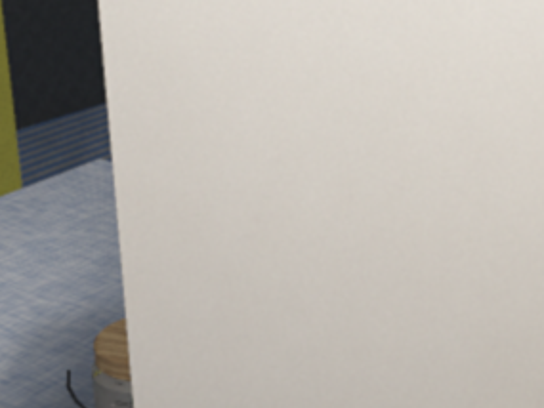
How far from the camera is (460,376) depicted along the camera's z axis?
1.847ft

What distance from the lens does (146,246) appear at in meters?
0.573

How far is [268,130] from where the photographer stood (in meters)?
0.539

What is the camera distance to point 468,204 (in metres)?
0.531

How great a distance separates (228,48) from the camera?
52.9 cm
